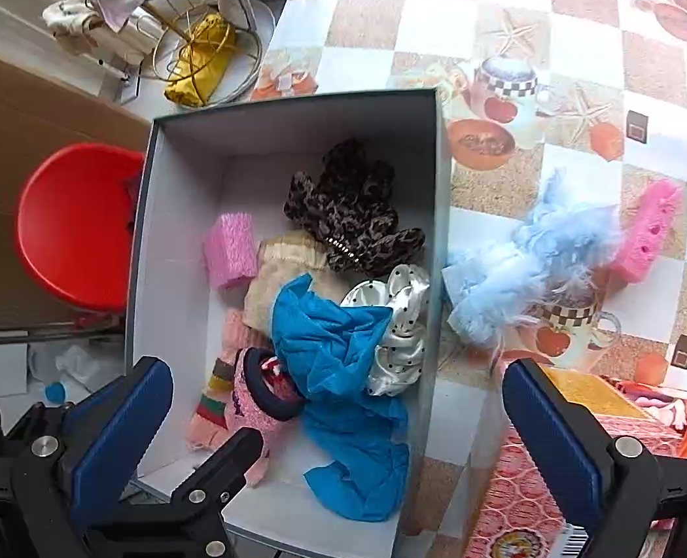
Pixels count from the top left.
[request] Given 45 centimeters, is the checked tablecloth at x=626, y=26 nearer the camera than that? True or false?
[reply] True.
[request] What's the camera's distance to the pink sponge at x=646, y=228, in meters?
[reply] About 0.20 meters from the camera.
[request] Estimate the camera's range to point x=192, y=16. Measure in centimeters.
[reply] Depth: 94 centimeters.
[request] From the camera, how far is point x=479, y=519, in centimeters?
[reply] It's 13 centimeters away.
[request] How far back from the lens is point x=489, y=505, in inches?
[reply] 5 inches from the camera.
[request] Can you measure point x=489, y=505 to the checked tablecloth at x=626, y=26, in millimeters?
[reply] It comes to 365 millimeters.
